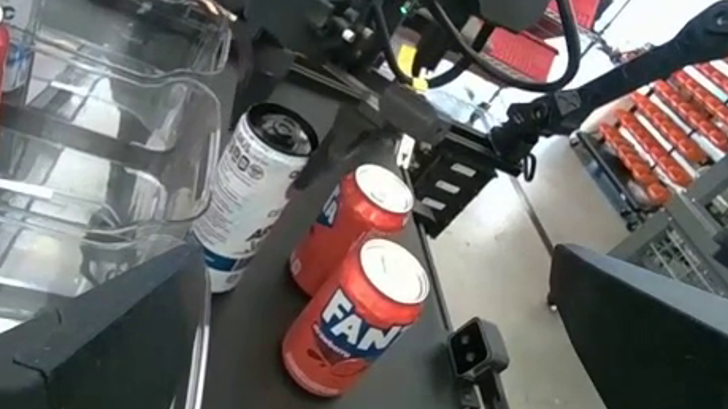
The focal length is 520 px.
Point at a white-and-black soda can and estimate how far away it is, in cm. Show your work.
Pixel: (246, 189)
Endpoints: (214, 182), (279, 215)
Span in pixels = sqrt((279 - 214)^2 + (215 - 182)^2) = 73 px
Physical span: about 5.1 cm
Distance from the camera = focal length * physical span / span in pixels = 520 * 5.1 / 73 = 36.3 cm
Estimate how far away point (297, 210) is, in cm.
54.4
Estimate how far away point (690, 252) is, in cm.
194.9
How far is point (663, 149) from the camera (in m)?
4.005
